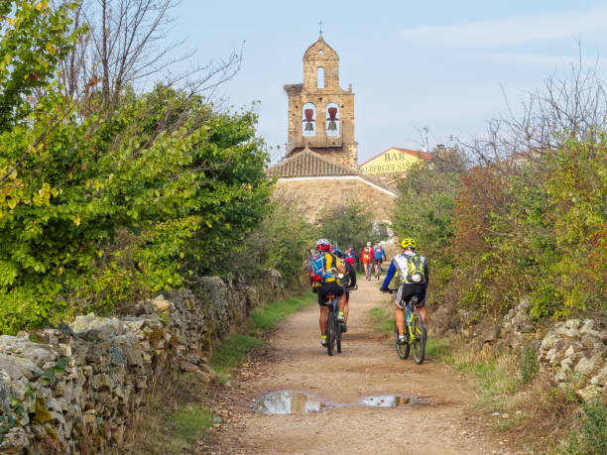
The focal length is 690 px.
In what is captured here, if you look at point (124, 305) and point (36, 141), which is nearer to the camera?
point (36, 141)

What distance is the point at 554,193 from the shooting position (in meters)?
8.29

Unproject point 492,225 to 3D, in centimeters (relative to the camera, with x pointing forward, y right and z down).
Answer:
(1070, 294, -3)

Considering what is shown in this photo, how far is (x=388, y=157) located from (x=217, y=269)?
6630cm

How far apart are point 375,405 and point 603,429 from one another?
3.32 m

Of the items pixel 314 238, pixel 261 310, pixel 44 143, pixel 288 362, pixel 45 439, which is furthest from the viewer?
pixel 314 238

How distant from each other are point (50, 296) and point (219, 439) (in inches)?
100

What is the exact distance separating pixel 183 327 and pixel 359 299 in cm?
1391

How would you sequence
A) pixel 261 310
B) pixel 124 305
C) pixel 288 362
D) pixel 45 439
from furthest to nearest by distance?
pixel 261 310 → pixel 288 362 → pixel 124 305 → pixel 45 439

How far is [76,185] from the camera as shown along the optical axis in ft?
18.1

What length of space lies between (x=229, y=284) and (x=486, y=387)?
7278 mm

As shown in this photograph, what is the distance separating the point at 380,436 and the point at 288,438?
943 mm

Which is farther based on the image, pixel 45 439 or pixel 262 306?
pixel 262 306

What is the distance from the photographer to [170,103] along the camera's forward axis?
954cm

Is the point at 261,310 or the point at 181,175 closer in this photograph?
the point at 181,175

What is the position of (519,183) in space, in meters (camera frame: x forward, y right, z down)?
(9.95, 3.12, -0.63)

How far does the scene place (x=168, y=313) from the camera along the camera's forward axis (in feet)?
29.9

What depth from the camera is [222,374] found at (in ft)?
33.4

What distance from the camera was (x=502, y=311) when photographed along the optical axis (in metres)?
10.5

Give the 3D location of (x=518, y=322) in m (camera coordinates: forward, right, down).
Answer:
(9.22, 2.88, 1.28)

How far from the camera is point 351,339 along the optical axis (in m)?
14.2

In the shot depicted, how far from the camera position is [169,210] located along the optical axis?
5.50 metres

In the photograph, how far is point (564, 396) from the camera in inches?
250
